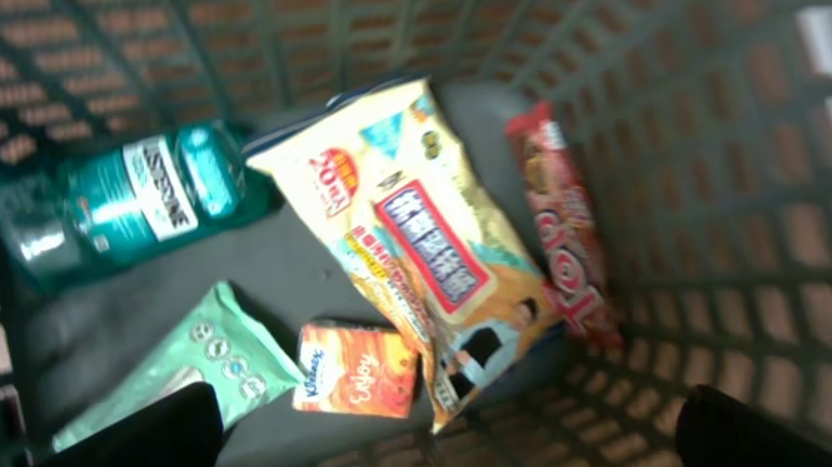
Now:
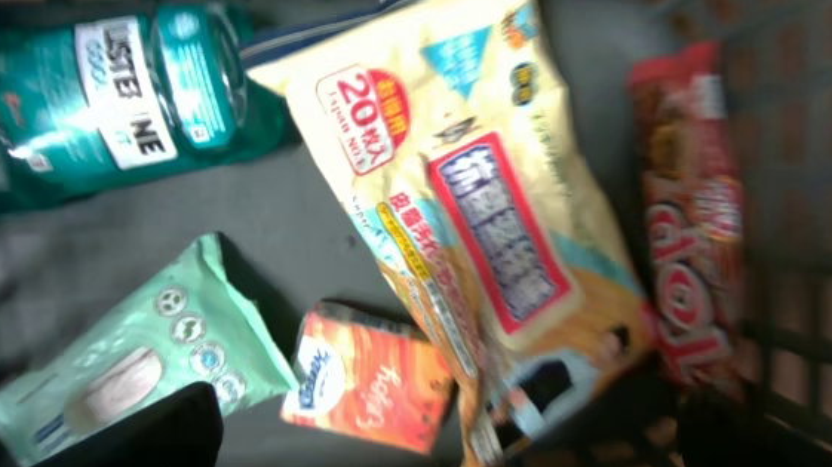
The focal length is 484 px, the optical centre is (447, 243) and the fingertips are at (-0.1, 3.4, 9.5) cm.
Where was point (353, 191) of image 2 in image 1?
[327, 229]
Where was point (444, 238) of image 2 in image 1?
[393, 251]
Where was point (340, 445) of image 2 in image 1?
[340, 424]
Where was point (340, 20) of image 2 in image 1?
[303, 120]
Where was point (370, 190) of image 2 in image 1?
[338, 226]
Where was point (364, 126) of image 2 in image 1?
[328, 185]
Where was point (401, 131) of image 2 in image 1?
[353, 185]
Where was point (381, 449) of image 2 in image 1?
[372, 421]
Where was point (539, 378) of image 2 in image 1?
[476, 341]
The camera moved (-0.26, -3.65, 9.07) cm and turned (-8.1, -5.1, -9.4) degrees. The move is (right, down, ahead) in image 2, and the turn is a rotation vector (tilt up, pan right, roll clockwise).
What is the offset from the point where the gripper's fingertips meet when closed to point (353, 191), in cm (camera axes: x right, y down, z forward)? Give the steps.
Same point in image 1: (327, 229)
Lens distortion: small
Corrected for the turn = (327, 229) rotated by (8.1, 5.1, 9.4) degrees = (380, 145)
Shift in y = 145 − 191 = -46 px
Pixels from centre = 145 − 243 = -98 px
Depth = (focal length × move down − pixels from centre × move ahead) / shift = (484 × (-3.65) − (-98) × 9.07) / (-46) = (-1766.6 − (-888.86)) / (-46) = -877.74 / (-46) = 19.1 cm
Right of the camera = (x − centre x) × depth / focal length = (353 − 447) × 19.1 / 484 = -3.7 cm
Down from the camera = (y − centre y) × depth / focal length = (191 − 243) × 19.1 / 484 = -2.1 cm
Offset = (right, down, depth) − fingertips = (-3.7, -2.1, 19.1) − (-0.1, 3.4, 9.5) = (-3.6, -5.5, 9.6) cm
If I closed now, would that point be between the fingertips? no
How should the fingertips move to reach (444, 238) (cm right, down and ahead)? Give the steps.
Same point in image 1: (393, 251)
Lens distortion: small
Corrected for the turn = (393, 251) rotated by (8.1, 5.1, 9.4) degrees = (441, 177)
Shift in y = 177 − 238 = -61 px
Pixels from centre = 177 − 243 = -66 px
Depth = (focal length × move down − pixels from centre × move ahead) / shift = (484 × (-3.65) − (-66) × 9.07) / (-61) = (-1766.6 − (-598.62)) / (-61) = -1167.98 / (-61) = 19.1 cm
Right of the camera = (x − centre x) × depth / focal length = (444 − 447) × 19.1 / 484 = -0.1 cm
Down from the camera = (y − centre y) × depth / focal length = (238 − 243) × 19.1 / 484 = -0.2 cm
Offset = (right, down, depth) − fingertips = (-0.1, -0.2, 19.1) − (-0.1, 3.4, 9.5) = (0.0, -3.6, 9.6) cm
If I closed now, would that point be between the fingertips? no
